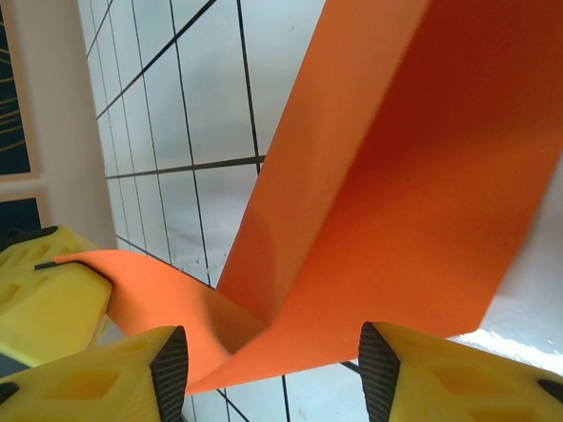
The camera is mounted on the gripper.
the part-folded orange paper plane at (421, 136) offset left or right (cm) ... 3.4 to the right
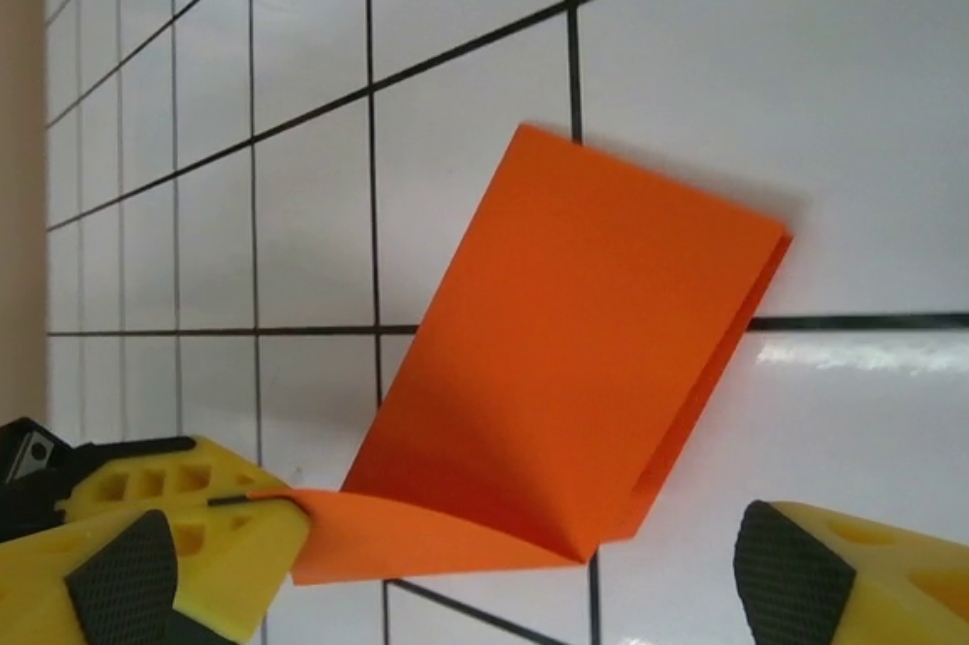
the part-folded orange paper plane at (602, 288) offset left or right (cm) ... 4.3 to the right
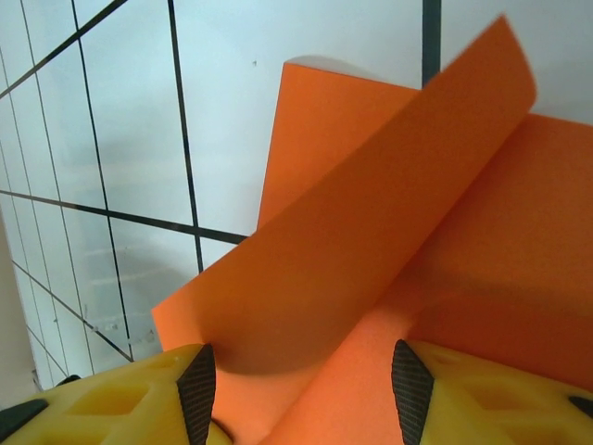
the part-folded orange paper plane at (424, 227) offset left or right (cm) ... 2.5 to the right
